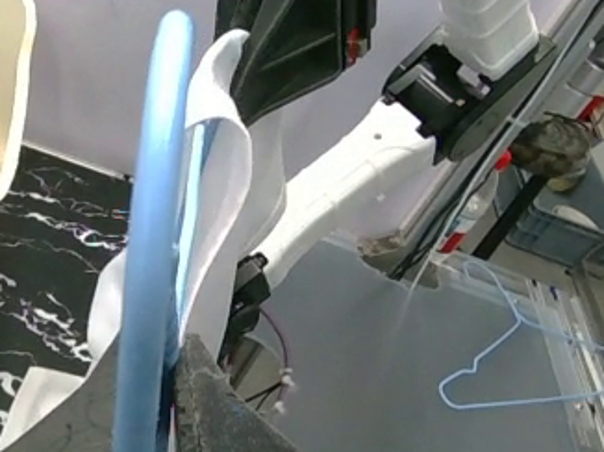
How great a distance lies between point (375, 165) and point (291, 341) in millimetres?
255

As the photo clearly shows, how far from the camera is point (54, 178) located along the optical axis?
2.712 feet

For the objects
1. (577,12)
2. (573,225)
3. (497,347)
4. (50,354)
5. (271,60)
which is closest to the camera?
(271,60)

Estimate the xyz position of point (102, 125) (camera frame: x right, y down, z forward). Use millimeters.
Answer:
(-247, -127, 884)

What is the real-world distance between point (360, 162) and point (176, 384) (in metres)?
0.537

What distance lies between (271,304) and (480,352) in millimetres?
277

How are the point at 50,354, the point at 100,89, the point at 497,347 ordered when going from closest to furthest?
the point at 50,354, the point at 100,89, the point at 497,347

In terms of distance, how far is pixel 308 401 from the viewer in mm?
746

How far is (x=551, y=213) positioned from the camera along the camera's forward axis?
273.7 centimetres

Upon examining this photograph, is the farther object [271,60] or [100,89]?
[100,89]

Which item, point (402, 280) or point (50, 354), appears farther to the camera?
point (402, 280)

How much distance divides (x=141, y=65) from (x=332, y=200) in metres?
0.334

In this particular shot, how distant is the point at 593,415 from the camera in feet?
3.074

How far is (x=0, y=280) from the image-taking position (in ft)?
2.232

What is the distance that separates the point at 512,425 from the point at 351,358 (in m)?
0.200

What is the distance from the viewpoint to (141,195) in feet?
0.279

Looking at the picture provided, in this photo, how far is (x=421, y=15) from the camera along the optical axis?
816 millimetres

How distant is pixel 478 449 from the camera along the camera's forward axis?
0.806 m

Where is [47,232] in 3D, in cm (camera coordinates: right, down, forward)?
(-27.5, 0.6, 75.7)

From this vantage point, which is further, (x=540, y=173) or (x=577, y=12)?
(x=540, y=173)

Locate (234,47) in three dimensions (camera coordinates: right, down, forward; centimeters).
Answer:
(-3.2, -8.3, 33.8)

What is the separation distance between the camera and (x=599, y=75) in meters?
0.822

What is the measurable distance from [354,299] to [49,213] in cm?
37.7
